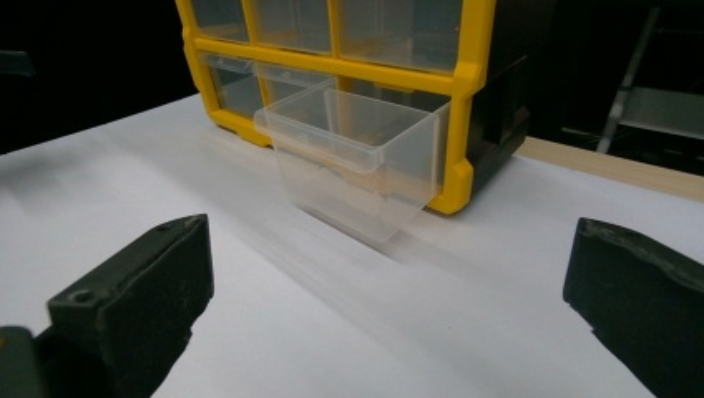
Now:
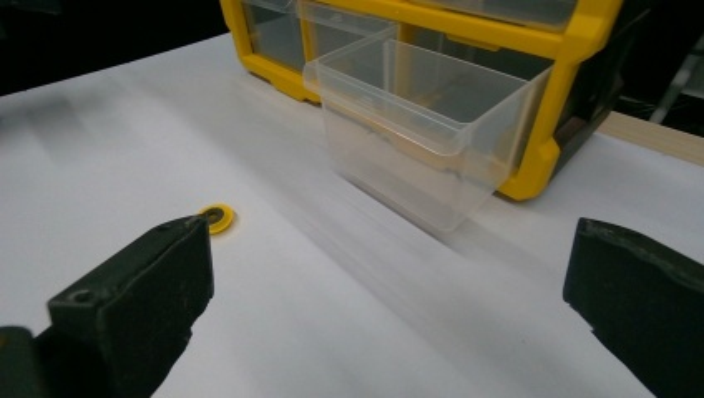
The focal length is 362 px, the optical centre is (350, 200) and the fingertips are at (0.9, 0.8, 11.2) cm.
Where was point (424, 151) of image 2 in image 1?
[353, 174]
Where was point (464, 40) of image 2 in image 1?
[387, 86]
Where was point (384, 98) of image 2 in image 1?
[317, 134]
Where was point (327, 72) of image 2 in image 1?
[274, 117]
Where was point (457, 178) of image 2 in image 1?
[382, 194]
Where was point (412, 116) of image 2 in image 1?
[339, 145]
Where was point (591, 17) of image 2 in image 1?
[469, 63]
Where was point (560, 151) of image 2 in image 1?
[473, 169]
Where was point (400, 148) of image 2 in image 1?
[349, 179]
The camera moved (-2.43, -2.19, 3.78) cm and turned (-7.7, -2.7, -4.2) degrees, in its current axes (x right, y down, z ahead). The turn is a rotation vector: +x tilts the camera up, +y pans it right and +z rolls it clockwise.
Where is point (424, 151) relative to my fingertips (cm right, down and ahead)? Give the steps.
Same point in image 1: (353, 174)
Lens distortion: small
Without the rotation = (353, 174) rotated by (7.7, 2.7, 4.2) degrees = (374, 125)
Shift in x = 374 - 424 = -50 px
Pixels from centre = 374 - 350 = 24 px
Depth = (focal length * move right - pixels from centre * move ahead) / shift = (362 * (-2.43) - 24 * 3.78) / (-50) = (-879.66 - 90.72) / (-50) = -970.38 / (-50) = 19.4 cm
Right of the camera = (x - centre x) * depth / focal length = (424 - 350) * 19.4 / 362 = 4.0 cm
Down from the camera = (y - centre y) * depth / focal length = (151 - 200) * 19.4 / 362 = -2.6 cm
Offset = (right, down, depth) - fingertips = (4.0, -2.6, 19.4) - (0.9, 0.8, 11.2) = (3.1, -3.4, 8.2) cm
Between the fingers? no
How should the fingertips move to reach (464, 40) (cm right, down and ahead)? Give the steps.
Same point in image 1: (387, 86)
Lens distortion: small
Without the rotation = (387, 86) rotated by (7.7, 2.7, 4.2) degrees = (417, 33)
Shift in x = 417 - 464 = -47 px
Pixels from centre = 417 - 350 = 67 px
Depth = (focal length * move right - pixels from centre * move ahead) / shift = (362 * (-2.43) - 67 * 3.78) / (-47) = (-879.66 - 253.26) / (-47) = -1132.92 / (-47) = 24.1 cm
Right of the camera = (x - centre x) * depth / focal length = (464 - 350) * 24.1 / 362 = 7.6 cm
Down from the camera = (y - centre y) * depth / focal length = (40 - 200) * 24.1 / 362 = -10.7 cm
Offset = (right, down, depth) - fingertips = (7.6, -10.7, 24.1) - (0.9, 0.8, 11.2) = (6.7, -11.5, 12.9) cm
Between the fingers? no
